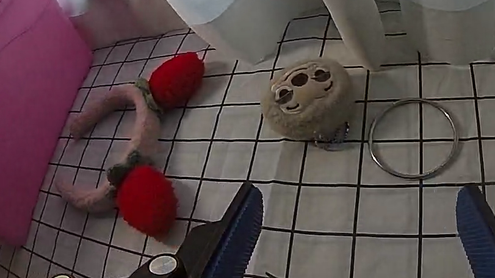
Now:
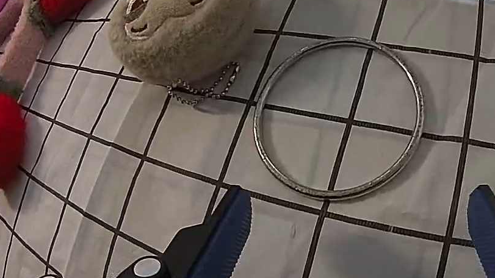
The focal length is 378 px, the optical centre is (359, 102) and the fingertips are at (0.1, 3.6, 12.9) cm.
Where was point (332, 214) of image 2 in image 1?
[426, 185]
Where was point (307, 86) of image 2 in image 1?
[393, 128]
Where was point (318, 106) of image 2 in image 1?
[402, 136]
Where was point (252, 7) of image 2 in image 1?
[352, 88]
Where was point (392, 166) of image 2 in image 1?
[448, 157]
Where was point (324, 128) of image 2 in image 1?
[409, 146]
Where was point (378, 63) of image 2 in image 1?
[427, 109]
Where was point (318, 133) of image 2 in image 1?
[407, 149]
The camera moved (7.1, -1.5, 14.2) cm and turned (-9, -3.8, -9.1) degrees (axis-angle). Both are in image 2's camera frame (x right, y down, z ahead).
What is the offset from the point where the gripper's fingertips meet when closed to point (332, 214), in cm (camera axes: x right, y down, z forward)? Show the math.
In image 1: (426, 185)
Lens distortion: small
With the camera's turn undone = (426, 185) rotated by (9, 3.8, 9.1) degrees = (441, 137)
Parallax in x = 441 - 332 = 109 px
Pixels from centre = 441 - 359 = 82 px
Depth = (focal length × move right - pixels from centre × move ahead) / parallax = (378 × 7.1 - 82 × 14.2) / 109 = (2683.8 - 1164.4) / 109 = 1519.4 / 109 = 13.9 cm
Right of the camera = (x - centre x) × depth / focal length = (332 - 359) × 13.9 / 378 = -1.0 cm
Down from the camera = (y - centre y) × depth / focal length = (214 - 102) × 13.9 / 378 = 4.1 cm
From the fingertips = (right, down, depth) - fingertips = (-1.0, 4.1, 13.9) - (0.1, 3.6, 12.9) = (-1.1, 0.5, 1.0) cm
Between the fingers? maybe
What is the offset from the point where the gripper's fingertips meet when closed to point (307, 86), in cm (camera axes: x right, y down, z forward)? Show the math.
In image 1: (393, 128)
Lens distortion: small
With the camera's turn undone = (393, 128) rotated by (9, 3.8, 9.1) degrees = (419, 76)
Parallax in x = 419 - 307 = 112 px
Pixels from centre = 419 - 359 = 60 px
Depth = (focal length × move right - pixels from centre × move ahead) / parallax = (378 × 7.1 - 60 × 14.2) / 112 = (2683.8 - 852) / 112 = 1831.8 / 112 = 16.4 cm
Right of the camera = (x - centre x) × depth / focal length = (307 - 359) × 16.4 / 378 = -2.3 cm
Down from the camera = (y - centre y) × depth / focal length = (86 - 102) × 16.4 / 378 = -0.7 cm
From the fingertips = (right, down, depth) - fingertips = (-2.3, -0.7, 16.4) - (0.1, 3.6, 12.9) = (-2.4, -4.3, 3.5) cm
Between the fingers? no
